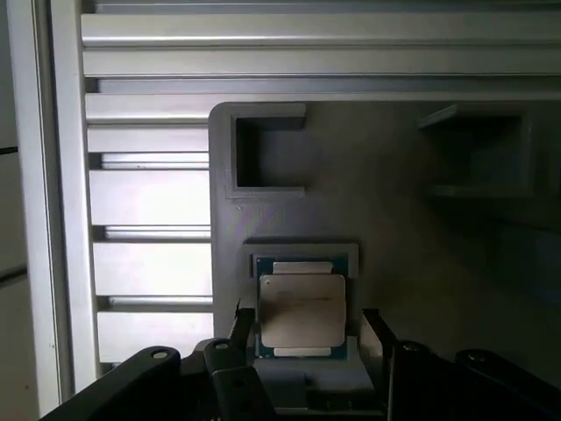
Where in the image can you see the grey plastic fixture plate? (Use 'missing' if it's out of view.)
column 421, row 263
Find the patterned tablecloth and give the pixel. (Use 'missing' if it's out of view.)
missing
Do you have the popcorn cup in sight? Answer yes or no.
No
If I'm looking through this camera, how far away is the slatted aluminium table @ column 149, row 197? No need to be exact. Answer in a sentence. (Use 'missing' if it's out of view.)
Along the camera's viewing axis, the slatted aluminium table @ column 149, row 197 is 19 centimetres out.
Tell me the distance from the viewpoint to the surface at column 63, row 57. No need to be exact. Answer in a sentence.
The surface at column 63, row 57 lies at roughly 18 centimetres from the camera.
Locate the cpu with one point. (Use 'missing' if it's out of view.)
column 301, row 310
